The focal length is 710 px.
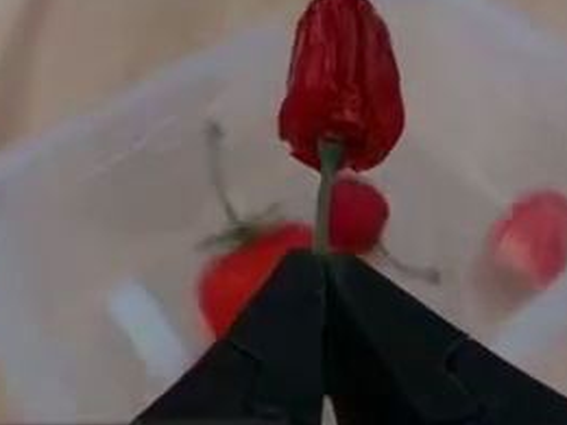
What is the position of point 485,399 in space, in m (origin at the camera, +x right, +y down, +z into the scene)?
(0.018, 0.016, 0.064)

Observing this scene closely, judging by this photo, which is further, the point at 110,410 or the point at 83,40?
the point at 83,40

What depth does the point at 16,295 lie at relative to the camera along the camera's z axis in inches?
8.68

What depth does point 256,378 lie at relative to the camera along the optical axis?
0.221 ft

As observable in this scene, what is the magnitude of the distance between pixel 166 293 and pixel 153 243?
0.067 ft

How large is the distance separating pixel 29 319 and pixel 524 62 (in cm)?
17.8

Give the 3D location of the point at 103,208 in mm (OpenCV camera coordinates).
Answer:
(-62, -2, 241)

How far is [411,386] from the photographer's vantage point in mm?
66

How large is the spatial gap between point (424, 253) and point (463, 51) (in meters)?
0.075

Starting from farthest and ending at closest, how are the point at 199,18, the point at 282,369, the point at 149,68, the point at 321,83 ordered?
1. the point at 199,18
2. the point at 149,68
3. the point at 321,83
4. the point at 282,369

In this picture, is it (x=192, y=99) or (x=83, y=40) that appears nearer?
(x=192, y=99)

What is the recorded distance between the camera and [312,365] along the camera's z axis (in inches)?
2.80

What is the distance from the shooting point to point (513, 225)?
8.58 inches

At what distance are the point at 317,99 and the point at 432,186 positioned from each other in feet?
0.456

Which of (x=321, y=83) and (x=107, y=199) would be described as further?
(x=107, y=199)

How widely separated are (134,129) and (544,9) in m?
0.190

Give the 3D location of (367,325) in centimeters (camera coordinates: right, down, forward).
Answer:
(0.9, 1.2, 8.0)

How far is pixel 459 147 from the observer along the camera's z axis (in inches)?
10.08

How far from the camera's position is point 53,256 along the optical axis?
229mm

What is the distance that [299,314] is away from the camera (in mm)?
83

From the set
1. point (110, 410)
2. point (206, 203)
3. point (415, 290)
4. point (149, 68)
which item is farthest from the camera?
point (149, 68)

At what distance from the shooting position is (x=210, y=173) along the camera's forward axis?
25.0 cm

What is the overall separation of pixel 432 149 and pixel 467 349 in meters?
0.189
